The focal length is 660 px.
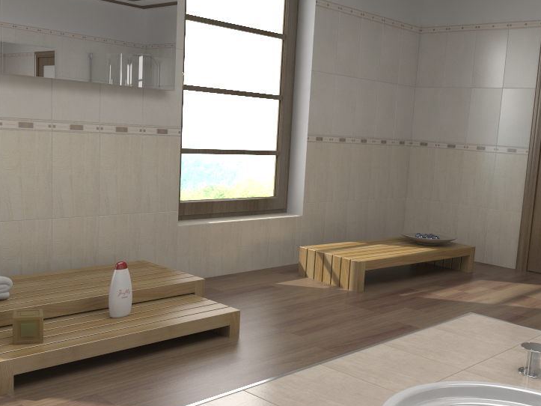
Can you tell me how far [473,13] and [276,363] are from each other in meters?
4.16

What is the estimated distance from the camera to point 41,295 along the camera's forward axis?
131 inches

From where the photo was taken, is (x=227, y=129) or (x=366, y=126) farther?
(x=366, y=126)

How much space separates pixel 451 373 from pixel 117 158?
2393mm

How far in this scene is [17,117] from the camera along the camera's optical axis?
3.75m

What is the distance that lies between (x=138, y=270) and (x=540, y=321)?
2522mm

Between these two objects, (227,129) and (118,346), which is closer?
(118,346)

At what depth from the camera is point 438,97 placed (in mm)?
6245

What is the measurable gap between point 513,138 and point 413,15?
1521mm

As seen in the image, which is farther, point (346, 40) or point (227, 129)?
point (346, 40)

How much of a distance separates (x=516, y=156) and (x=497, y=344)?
102 inches

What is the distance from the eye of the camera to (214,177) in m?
5.03

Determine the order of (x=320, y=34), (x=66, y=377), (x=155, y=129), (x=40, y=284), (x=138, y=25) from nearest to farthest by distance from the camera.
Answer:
(x=66, y=377) → (x=40, y=284) → (x=138, y=25) → (x=155, y=129) → (x=320, y=34)

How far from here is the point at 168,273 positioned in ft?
13.0

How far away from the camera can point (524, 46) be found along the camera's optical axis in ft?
18.5

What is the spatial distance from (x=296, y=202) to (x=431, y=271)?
1.27 meters

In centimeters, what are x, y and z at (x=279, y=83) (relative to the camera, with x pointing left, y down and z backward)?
(-8, -96, -539)

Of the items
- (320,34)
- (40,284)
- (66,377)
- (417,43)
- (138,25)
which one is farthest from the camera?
(417,43)

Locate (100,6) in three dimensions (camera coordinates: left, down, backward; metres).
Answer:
(0.97, -1.13, -3.93)

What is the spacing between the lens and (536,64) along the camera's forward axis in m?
5.55

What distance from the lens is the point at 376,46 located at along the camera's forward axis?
5909mm

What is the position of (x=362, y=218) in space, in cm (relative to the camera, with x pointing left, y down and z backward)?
(-85, 14, -608)

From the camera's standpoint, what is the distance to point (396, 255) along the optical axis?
4933 mm
